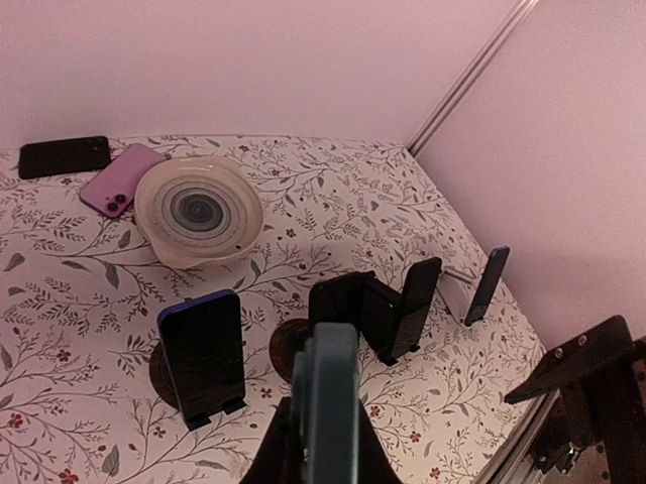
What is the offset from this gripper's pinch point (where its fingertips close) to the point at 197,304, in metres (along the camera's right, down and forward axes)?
(-0.093, -0.001, 0.153)

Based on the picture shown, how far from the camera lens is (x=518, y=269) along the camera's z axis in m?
0.76

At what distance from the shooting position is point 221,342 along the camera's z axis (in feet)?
0.91

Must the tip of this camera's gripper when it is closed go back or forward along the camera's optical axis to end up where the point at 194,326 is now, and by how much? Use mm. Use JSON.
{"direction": "forward", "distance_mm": 158}

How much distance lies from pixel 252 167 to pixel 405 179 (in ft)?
1.28

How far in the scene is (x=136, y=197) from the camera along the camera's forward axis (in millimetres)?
405

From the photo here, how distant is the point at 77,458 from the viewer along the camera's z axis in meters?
0.22

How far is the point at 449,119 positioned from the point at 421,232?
37.4 centimetres

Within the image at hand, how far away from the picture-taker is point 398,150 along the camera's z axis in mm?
883

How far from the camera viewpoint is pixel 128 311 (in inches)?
13.42

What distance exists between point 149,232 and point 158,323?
0.19 metres

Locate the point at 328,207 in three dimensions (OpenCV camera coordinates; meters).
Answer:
(0.015, -0.053, 0.605)

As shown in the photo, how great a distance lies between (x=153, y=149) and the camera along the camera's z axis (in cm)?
50.0

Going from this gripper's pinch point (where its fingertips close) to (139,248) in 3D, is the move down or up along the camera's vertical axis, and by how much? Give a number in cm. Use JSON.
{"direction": "up", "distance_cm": 3.7}

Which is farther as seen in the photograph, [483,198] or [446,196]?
[446,196]

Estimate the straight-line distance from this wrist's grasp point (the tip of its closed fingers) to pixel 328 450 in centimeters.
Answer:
3.8

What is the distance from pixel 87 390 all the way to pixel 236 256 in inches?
9.63

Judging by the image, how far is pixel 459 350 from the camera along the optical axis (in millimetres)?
537

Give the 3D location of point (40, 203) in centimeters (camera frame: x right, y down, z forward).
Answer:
(-36.9, -4.5, 35.1)

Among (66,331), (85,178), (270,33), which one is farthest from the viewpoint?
(270,33)

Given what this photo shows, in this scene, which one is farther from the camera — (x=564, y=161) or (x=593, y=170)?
(x=564, y=161)

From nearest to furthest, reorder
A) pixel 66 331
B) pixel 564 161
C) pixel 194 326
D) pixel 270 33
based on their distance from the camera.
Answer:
pixel 194 326 → pixel 66 331 → pixel 270 33 → pixel 564 161

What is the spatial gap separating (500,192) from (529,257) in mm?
178

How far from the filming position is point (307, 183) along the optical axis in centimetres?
62.1

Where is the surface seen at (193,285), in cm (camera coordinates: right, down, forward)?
(-15.5, 6.0, 39.9)

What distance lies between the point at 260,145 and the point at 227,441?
1.644 feet

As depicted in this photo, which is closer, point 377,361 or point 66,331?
point 66,331
